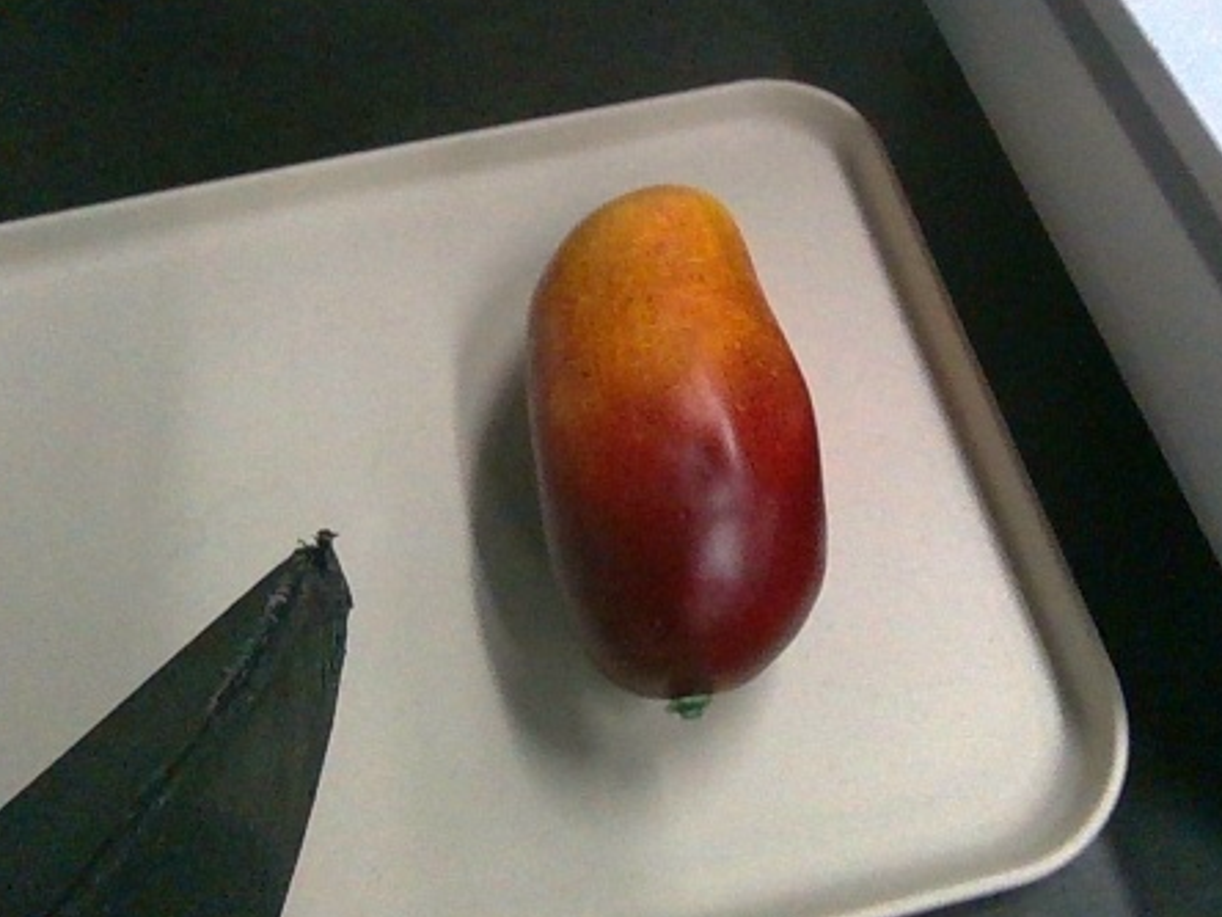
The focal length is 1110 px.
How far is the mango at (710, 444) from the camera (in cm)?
22.1
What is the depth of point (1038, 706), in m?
0.234
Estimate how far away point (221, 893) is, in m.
0.079
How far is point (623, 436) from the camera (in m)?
0.212
